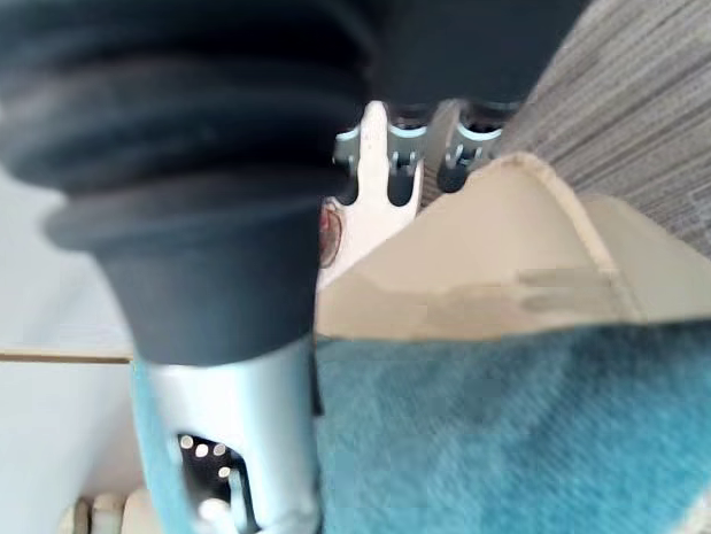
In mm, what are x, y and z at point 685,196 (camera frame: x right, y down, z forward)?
(465, -99, 502)

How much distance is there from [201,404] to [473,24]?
8.5cm

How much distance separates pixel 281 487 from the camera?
0.064 meters

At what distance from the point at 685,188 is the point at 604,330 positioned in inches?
23.24

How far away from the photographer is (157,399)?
0.202ft

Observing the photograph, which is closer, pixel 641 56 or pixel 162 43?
pixel 162 43

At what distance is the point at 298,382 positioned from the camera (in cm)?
6.5

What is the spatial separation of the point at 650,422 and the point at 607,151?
685 millimetres

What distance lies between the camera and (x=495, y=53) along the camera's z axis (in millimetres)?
75

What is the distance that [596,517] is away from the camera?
6.8cm

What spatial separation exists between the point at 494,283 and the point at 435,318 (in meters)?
0.042

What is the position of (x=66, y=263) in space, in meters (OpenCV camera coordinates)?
(-0.686, -0.008, 0.797)

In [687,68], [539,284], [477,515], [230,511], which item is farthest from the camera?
[687,68]

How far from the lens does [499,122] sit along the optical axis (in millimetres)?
119

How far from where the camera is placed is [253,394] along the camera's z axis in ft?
0.193

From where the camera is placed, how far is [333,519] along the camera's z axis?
116 millimetres

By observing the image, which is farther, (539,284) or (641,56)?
(641,56)

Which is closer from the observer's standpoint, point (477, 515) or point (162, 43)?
point (162, 43)

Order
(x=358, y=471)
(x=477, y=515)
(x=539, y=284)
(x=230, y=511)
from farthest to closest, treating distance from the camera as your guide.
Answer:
1. (x=539, y=284)
2. (x=358, y=471)
3. (x=477, y=515)
4. (x=230, y=511)

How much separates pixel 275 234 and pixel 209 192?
0.46 inches

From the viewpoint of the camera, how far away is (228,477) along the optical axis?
0.194 feet

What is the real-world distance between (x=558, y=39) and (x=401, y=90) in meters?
0.033

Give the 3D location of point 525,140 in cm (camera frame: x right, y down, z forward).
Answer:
(35.0, -26.0, 73.8)
